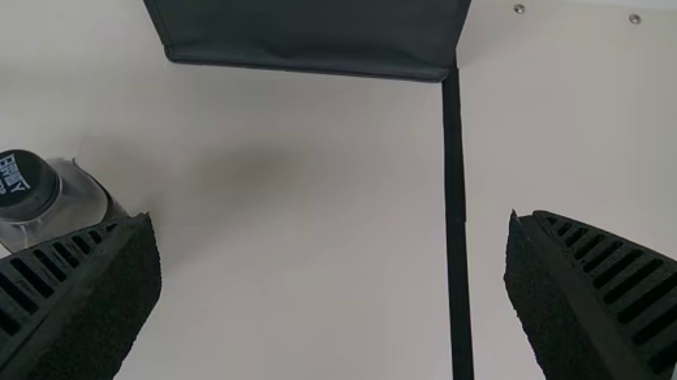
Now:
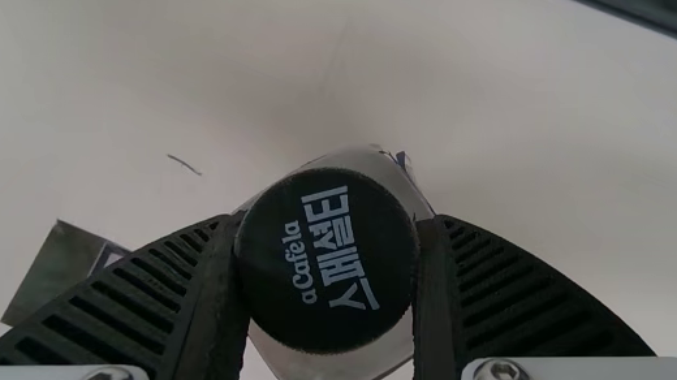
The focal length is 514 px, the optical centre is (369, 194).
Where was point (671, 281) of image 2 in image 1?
[318, 201]
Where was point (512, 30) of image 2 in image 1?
[197, 92]
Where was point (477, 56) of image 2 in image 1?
[178, 112]
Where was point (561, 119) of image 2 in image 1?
[236, 132]
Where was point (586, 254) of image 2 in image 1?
[264, 201]
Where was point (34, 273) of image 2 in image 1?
out of view
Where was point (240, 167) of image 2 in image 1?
hidden
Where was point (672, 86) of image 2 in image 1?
[300, 97]
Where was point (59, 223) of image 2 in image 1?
out of view
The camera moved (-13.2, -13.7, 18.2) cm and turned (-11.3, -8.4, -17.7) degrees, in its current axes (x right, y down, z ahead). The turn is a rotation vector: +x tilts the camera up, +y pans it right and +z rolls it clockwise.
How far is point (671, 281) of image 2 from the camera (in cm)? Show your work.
In image 1: (318, 201)
Lens distortion: small
Corrected for the turn = (318, 201) rotated by (11.3, 8.4, 17.7) degrees = (408, 96)
Disparity in x = 408 - 671 = -263 px
Pixels from centre = 408 - 369 = 39 px
Depth = (focal length * move right - pixels from centre * move ahead) / disparity = (514 * (-13.2) - 39 * 18.2) / (-263) = (-6784.8 - 709.8) / (-263) = -7494.6 / (-263) = 28.5 cm
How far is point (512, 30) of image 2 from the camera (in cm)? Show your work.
In image 1: (197, 92)
Lens distortion: small
Corrected for the turn = (197, 92) rotated by (11.3, 8.4, 17.7) degrees = (323, -51)
Disparity in x = 323 - 512 = -189 px
Pixels from centre = 323 - 369 = -46 px
Depth = (focal length * move right - pixels from centre * move ahead) / disparity = (514 * (-13.2) - (-46) * 18.2) / (-189) = (-6784.8 - (-837.2)) / (-189) = -5947.6 / (-189) = 31.5 cm
